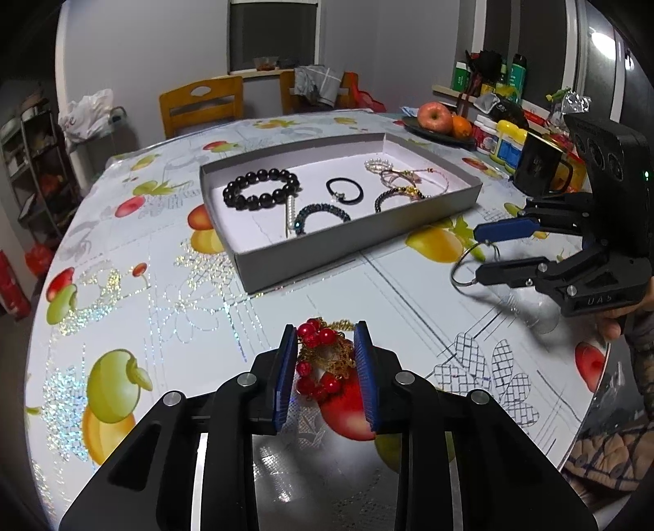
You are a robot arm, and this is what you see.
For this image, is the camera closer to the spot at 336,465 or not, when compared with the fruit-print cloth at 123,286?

yes

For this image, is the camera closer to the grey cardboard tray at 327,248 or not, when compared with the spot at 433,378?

no

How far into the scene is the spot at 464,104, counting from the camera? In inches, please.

31.8 in

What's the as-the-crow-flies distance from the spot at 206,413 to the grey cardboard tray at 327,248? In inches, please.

5.4 in

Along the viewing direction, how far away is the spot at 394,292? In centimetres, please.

17.8 cm

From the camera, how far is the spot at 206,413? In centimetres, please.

6.4 cm

